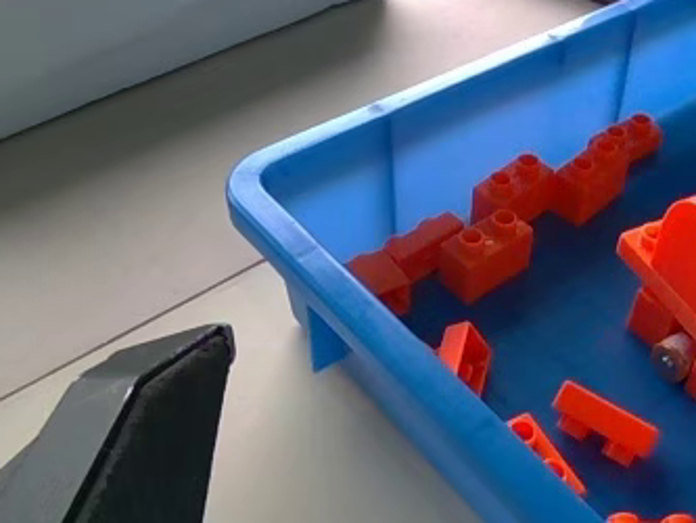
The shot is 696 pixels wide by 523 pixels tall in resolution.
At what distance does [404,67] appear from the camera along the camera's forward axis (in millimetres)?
375

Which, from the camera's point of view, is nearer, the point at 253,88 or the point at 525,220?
the point at 525,220

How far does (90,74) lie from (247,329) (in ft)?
0.49

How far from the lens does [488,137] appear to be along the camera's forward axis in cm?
27.6

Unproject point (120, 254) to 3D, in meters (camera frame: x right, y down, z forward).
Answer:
(-0.077, -0.002, 0.294)

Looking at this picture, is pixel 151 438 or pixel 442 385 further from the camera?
pixel 442 385

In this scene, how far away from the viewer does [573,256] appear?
10.92 inches

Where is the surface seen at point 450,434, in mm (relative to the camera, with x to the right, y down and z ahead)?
(22, 36, 170)

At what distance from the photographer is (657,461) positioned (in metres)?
0.22

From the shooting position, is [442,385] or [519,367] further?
[519,367]

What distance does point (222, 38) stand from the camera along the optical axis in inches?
14.93

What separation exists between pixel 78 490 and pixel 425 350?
124mm

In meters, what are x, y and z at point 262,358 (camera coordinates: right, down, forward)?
(-0.025, 0.030, 0.255)

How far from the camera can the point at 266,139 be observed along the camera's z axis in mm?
335

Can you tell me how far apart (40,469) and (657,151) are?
294 mm

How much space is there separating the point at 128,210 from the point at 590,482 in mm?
190

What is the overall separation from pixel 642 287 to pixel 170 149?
190 mm

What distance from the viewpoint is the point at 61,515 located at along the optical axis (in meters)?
0.06

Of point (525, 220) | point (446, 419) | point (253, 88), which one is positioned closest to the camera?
point (446, 419)

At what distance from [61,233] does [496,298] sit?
6.11 inches

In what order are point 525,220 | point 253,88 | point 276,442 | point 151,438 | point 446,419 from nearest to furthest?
point 151,438 → point 446,419 → point 276,442 → point 525,220 → point 253,88

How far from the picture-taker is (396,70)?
37.3 cm

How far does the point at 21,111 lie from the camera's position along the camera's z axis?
0.34 m
